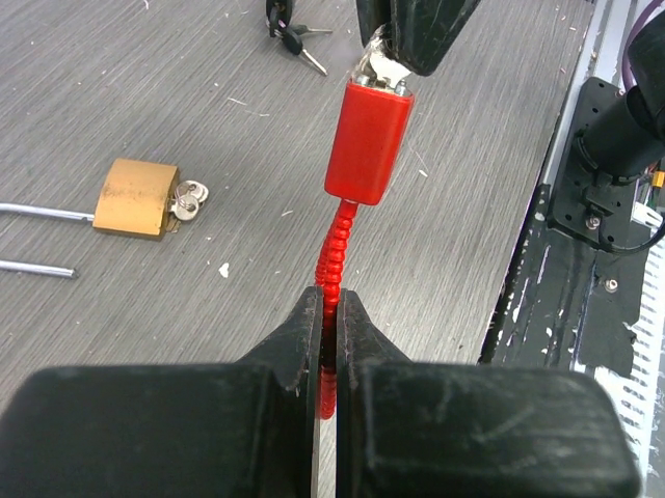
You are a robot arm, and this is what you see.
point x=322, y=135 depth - 0.349 meters.
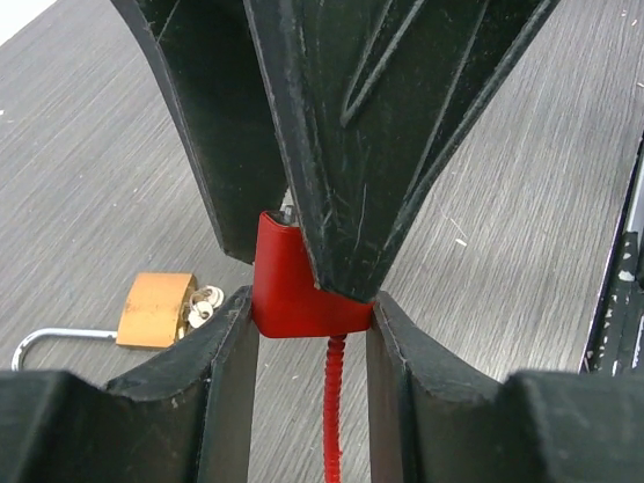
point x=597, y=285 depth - 0.306 meters.
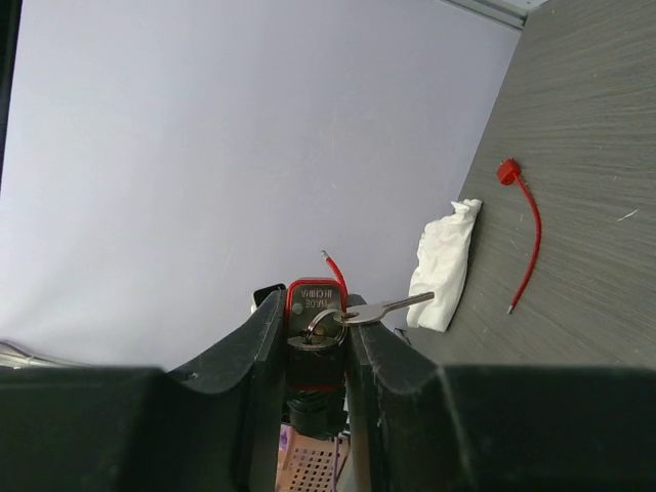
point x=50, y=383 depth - 0.033 meters.
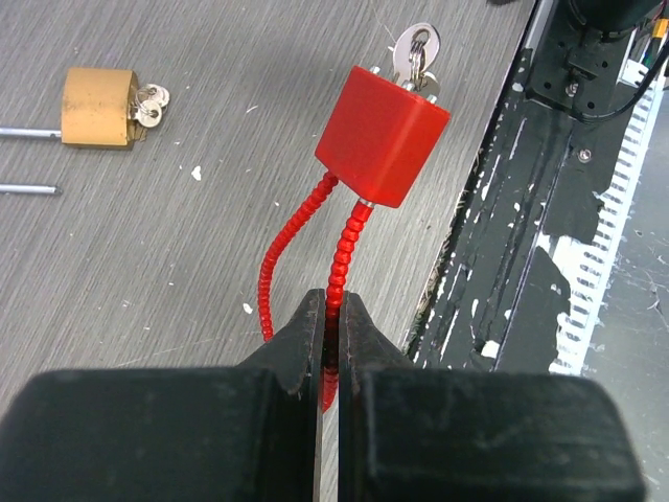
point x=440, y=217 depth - 0.318 meters.
